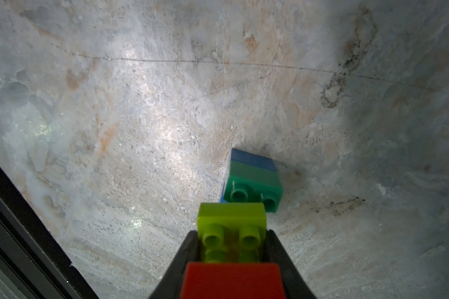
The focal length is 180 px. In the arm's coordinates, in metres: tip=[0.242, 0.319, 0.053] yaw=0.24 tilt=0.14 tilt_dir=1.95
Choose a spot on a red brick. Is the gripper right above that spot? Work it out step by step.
Red brick: at (231, 281)
Where the gripper would land: (227, 240)
Gap right in the image ≈ 0.002 m
Gap up in the image ≈ 0.022 m, after correcting for the viewing angle (in raw pixels, the point is below the landing spot)
Image right, in the arm's axes = (cos(yaw), sin(yaw)) = (cos(0.24), sin(0.24)) = (0.971, 0.238)
Image up, in the arm's axes = (-sin(yaw), cos(yaw)) = (-0.238, 0.971)
Move = gap right × image right + gap up × image up = 0.002 × (0.971, 0.238) + 0.022 × (-0.238, 0.971) = (-0.003, 0.022) m
Target = tip + move = (0.242, 0.319) + (-0.003, 0.022) = (0.239, 0.341) m
Distance to move = √((-0.003)² + 0.022²) = 0.022 m
Lined up (within 0.02 m)? 0.022 ≥ 0.02, so no
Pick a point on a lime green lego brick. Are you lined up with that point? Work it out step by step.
Lime green lego brick: at (231, 215)
Where the gripper would land: (227, 240)
Gap right in the image ≈ 0.003 m
Gap up in the image ≈ 0.023 m
Image right, in the arm's axes = (cos(yaw), sin(yaw)) = (cos(0.24), sin(0.24)) = (0.971, 0.238)
Image up, in the arm's axes = (-sin(yaw), cos(yaw)) = (-0.238, 0.971)
Move = gap right × image right + gap up × image up = 0.003 × (0.971, 0.238) + 0.023 × (-0.238, 0.971) = (-0.003, 0.023) m
Target = tip + move = (0.242, 0.319) + (-0.003, 0.023) = (0.239, 0.342) m
Distance to move = √((-0.003)² + 0.023²) = 0.023 m
Lined up (within 0.02 m)? 0.023 ≥ 0.02, so no
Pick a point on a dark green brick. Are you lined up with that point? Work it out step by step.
Dark green brick: at (253, 184)
Where the gripper would land: (227, 240)
Gap right in the image ≈ 0.015 m
Gap up in the image ≈ 0.021 m
Image right, in the arm's axes = (cos(yaw), sin(yaw)) = (cos(0.24), sin(0.24)) = (0.971, 0.238)
Image up, in the arm's axes = (-sin(yaw), cos(yaw)) = (-0.238, 0.971)
Move = gap right × image right + gap up × image up = 0.015 × (0.971, 0.238) + 0.021 × (-0.238, 0.971) = (0.010, 0.024) m
Target = tip + move = (0.242, 0.319) + (0.010, 0.024) = (0.252, 0.343) m
Distance to move = √(0.010² + 0.024²) = 0.026 m
Lined up (within 0.02 m)? 0.026 ≥ 0.02, so no
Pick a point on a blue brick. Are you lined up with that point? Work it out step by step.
Blue brick: at (253, 159)
Where the gripper would land: (227, 240)
Gap right in the image ≈ 0.018 m
Gap up in the image ≈ 0.026 m
Image right, in the arm's axes = (cos(yaw), sin(yaw)) = (cos(0.24), sin(0.24)) = (0.971, 0.238)
Image up, in the arm's axes = (-sin(yaw), cos(yaw)) = (-0.238, 0.971)
Move = gap right × image right + gap up × image up = 0.018 × (0.971, 0.238) + 0.026 × (-0.238, 0.971) = (0.011, 0.030) m
Target = tip + move = (0.242, 0.319) + (0.011, 0.030) = (0.253, 0.349) m
Distance to move = √(0.011² + 0.030²) = 0.032 m
Lined up (within 0.02 m)? 0.032 ≥ 0.02, so no
